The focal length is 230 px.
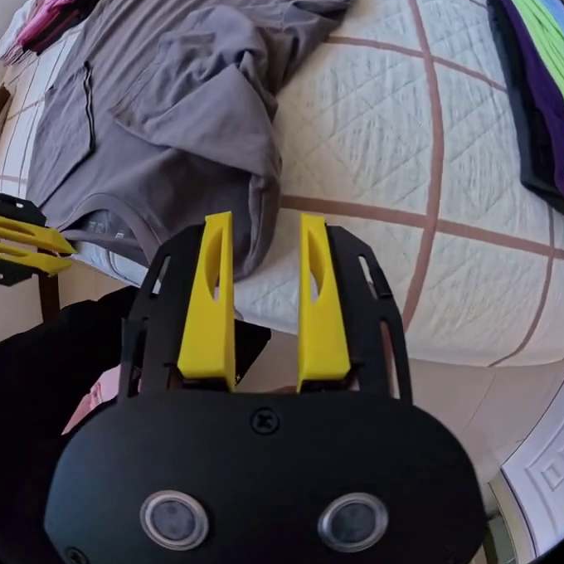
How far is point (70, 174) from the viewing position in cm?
23.1

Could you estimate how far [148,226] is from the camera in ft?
0.714

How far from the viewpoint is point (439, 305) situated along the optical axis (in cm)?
19.9

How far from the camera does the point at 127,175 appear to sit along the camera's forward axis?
211 mm

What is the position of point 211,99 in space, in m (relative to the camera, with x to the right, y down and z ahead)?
(-0.069, -0.178, 0.176)

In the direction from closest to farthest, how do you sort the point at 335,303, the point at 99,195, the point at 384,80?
the point at 335,303, the point at 384,80, the point at 99,195

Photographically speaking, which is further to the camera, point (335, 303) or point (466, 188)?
point (466, 188)

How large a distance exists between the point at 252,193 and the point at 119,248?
18.6 cm

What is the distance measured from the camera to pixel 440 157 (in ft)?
0.550

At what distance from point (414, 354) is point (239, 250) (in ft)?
0.725

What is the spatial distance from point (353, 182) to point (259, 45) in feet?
0.556

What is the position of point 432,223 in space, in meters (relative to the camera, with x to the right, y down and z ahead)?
(0.139, -0.049, 0.183)

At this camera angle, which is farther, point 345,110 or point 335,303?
point 345,110

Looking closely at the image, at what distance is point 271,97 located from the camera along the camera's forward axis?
17.8 centimetres

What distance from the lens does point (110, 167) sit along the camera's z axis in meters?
0.216

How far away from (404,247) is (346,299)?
148 millimetres

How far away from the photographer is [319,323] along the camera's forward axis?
0.075 metres

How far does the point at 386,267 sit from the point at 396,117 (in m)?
0.143

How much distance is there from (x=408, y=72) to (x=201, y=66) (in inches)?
8.97

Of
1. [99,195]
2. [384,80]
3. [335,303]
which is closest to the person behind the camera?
[335,303]

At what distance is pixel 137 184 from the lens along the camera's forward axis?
0.208 m

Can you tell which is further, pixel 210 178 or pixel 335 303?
pixel 210 178

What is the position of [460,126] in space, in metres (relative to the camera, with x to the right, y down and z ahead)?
(0.183, -0.145, 0.157)
